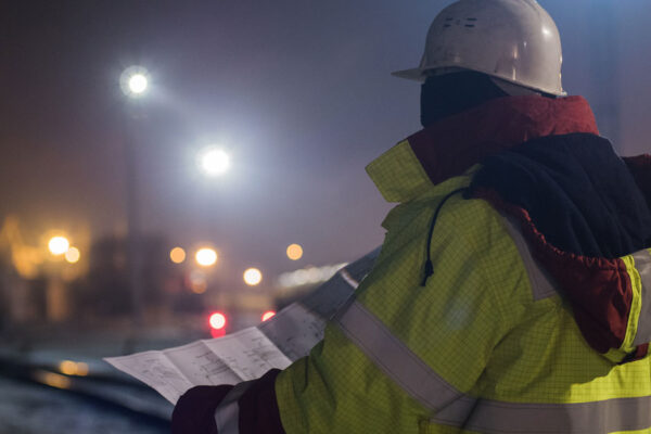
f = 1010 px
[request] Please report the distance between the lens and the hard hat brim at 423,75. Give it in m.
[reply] It's about 1.739 metres away.
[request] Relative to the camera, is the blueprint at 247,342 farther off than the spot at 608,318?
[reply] yes
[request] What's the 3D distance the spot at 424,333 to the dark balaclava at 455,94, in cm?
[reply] Just about 43.4 centimetres.
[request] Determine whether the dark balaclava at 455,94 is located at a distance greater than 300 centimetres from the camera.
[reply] no
